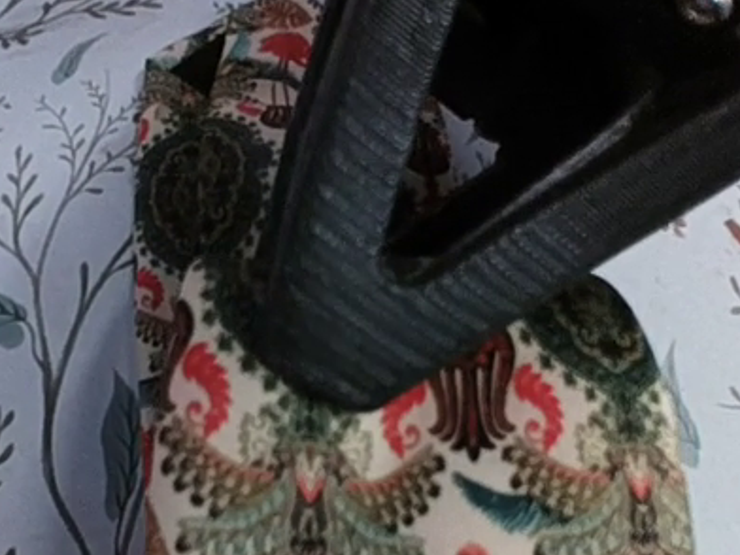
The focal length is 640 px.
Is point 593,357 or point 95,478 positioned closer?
point 593,357

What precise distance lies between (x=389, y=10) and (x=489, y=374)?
41mm

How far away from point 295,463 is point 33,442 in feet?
0.250

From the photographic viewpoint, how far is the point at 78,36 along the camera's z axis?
0.171 m

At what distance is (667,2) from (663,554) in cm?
6.4

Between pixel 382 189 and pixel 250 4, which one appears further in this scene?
pixel 250 4

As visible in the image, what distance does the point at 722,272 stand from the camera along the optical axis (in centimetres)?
16.4

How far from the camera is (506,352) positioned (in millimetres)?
73

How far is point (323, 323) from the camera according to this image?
0.065m

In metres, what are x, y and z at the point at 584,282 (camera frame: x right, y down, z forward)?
(0.028, 0.000, 0.080)

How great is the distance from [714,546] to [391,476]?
0.102m

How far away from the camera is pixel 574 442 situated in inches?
2.72

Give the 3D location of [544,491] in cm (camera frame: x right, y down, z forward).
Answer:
(1.9, 2.3, 6.6)

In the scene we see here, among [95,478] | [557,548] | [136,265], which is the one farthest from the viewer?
[136,265]

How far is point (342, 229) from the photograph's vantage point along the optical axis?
0.064 m

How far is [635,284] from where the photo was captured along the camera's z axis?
15.6 centimetres

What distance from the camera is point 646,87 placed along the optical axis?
7.5 centimetres

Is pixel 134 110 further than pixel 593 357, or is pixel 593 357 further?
pixel 134 110

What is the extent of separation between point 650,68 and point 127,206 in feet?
0.377

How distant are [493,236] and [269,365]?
0.027 meters

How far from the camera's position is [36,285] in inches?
5.05

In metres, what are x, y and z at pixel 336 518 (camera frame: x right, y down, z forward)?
(-0.003, 0.024, 0.062)

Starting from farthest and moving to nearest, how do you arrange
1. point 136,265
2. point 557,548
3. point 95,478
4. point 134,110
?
1. point 134,110
2. point 136,265
3. point 95,478
4. point 557,548
